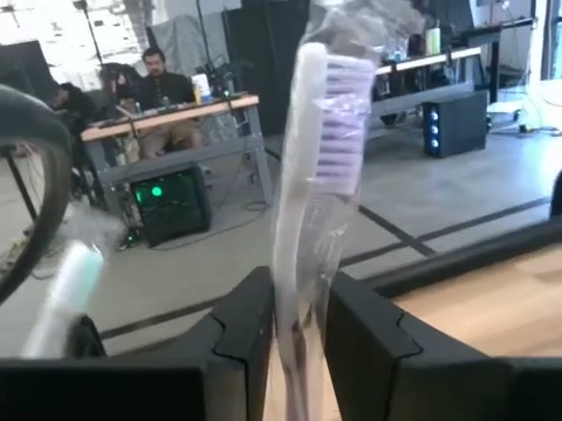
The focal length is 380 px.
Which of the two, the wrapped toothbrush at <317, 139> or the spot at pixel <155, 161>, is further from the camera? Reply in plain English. the spot at pixel <155, 161>
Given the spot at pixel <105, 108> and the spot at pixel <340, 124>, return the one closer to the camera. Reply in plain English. It's the spot at pixel <340, 124>.
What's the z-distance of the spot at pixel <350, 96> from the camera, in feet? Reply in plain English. Estimated at 0.3 feet.
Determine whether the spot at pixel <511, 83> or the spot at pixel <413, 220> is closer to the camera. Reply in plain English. The spot at pixel <413, 220>, it seems.
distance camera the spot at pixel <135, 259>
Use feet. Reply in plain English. The camera is 8.4 feet from the spot at pixel <135, 259>.
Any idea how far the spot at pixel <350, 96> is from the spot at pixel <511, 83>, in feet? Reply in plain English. roughly 17.9 feet
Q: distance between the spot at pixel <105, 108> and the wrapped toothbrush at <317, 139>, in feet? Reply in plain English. Close to 10.8 feet.
